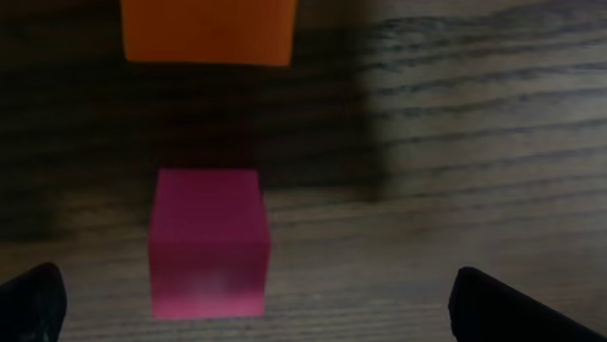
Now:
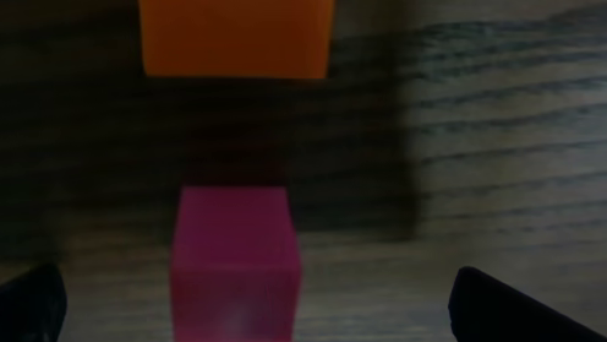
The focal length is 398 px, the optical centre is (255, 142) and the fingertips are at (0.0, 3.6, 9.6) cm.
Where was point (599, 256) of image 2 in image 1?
[540, 231]
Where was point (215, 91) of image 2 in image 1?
[190, 78]
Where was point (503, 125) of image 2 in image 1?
[455, 111]
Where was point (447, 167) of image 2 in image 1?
[405, 150]
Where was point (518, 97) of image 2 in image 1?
[466, 86]
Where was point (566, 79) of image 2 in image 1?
[509, 69]
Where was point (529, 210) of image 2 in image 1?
[478, 189]
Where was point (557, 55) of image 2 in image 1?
[500, 48]
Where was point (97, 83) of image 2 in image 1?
[78, 70]
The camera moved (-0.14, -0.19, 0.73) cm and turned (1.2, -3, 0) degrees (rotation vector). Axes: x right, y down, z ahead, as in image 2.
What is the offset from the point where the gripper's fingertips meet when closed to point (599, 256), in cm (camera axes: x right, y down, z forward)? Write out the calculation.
Match in image 1: (540, 231)
Lens distortion: small
Without the rotation = (540, 231) rotated by (-1.2, 3, 0) degrees = (574, 244)
Shift in x = 574 - 599 = -25 px
Pixels from centre = 574 - 255 = 319 px
Depth = (focal length * move right - pixels from centre * move ahead) / shift = (398 * (-0.14) - 319 * 0.73) / (-25) = (-55.72 - 232.87) / (-25) = -288.59 / (-25) = 11.5 cm
Right of the camera = (x - centre x) * depth / focal length = (599 - 255) * 11.5 / 398 = 9.9 cm
Down from the camera = (y - centre y) * depth / focal length = (256 - 142) * 11.5 / 398 = 3.3 cm
Offset = (right, down, depth) - fingertips = (9.9, 3.3, 11.5) - (0.0, 3.6, 9.6) = (9.9, -0.3, 1.9) cm
If I closed now, would that point be between the fingertips? no
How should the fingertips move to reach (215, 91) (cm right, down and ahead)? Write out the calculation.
Match in image 1: (190, 78)
Lens distortion: small
Without the rotation = (190, 78) rotated by (-1.2, 3, 0) degrees = (211, 87)
Shift in x = 211 - 215 = -4 px, too small to triangulate
Depth ≈ 8.5 cm
Right of the camera = (x - centre x) * depth / focal length = (215 - 255) * 8.5 / 398 = -0.9 cm
Down from the camera = (y - centre y) * depth / focal length = (91 - 142) * 8.5 / 398 = -1.1 cm
Offset = (right, down, depth) - fingertips = (-0.9, -1.1, 8.5) - (0.0, 3.6, 9.6) = (-0.9, -4.7, -1.1) cm
If I closed now, would that point be between the fingertips? no
